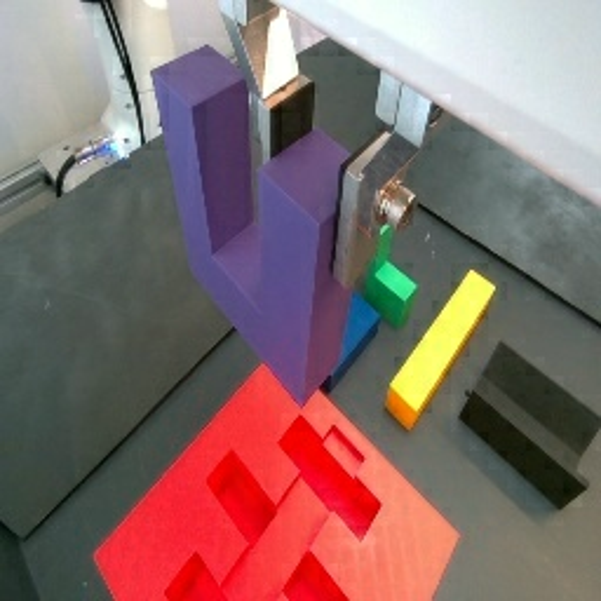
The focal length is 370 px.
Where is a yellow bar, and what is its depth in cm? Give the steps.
Pixel: (416, 383)
Edge pixels: (395, 414), (484, 279)
Apparent size = √((484 - 395)² + (414 - 279)²) = 162 px
Actual size ≈ 20.0 cm
Distance = focal length · actual size / apparent size = 370 · 20.0 / 162 = 45.7 cm
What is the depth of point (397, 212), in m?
0.114
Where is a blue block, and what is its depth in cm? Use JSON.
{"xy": [362, 322], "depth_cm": 47.6}
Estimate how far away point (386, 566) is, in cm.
31.4
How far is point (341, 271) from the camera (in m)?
0.139
